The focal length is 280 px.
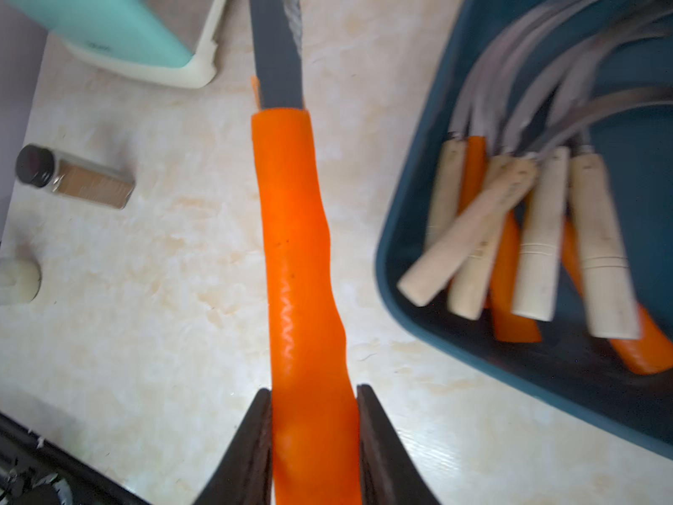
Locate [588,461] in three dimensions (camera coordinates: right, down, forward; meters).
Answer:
(0.201, 0.156, 0.247)

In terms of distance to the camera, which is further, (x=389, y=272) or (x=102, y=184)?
(x=102, y=184)

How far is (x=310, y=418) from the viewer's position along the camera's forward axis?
0.085 meters

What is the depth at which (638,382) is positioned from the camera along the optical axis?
230 millimetres

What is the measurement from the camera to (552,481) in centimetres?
25.1

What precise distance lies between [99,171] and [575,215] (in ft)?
1.661

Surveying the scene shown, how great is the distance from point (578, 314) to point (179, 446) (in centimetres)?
43.1

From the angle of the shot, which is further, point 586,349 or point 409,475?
point 586,349

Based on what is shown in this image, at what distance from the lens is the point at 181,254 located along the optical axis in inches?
13.89

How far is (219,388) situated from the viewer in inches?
12.77

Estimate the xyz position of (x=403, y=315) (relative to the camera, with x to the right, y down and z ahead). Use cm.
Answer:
(5.0, 4.4, 22.2)

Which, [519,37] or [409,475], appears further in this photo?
[519,37]

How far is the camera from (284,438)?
85 mm

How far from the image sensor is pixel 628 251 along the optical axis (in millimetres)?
249

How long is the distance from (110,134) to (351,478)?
52.3cm

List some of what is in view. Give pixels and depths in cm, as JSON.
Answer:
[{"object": "orange-handled sickle", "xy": [294, 218], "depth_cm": 8.7}]

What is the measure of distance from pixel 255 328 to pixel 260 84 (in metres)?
0.275

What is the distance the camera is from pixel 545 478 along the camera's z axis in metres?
0.252
